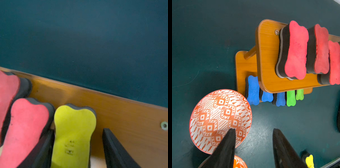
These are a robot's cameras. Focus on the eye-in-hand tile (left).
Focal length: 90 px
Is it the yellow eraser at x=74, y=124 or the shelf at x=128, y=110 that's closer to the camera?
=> The yellow eraser.
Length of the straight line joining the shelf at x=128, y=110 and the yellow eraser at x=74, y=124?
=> 60 millimetres.
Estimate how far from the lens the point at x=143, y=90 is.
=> 253 millimetres.
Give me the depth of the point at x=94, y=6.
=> 279 millimetres.
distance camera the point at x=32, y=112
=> 85 millimetres.
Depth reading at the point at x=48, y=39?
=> 268 millimetres.
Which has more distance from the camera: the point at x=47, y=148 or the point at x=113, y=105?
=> The point at x=113, y=105.
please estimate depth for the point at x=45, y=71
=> 257 millimetres.
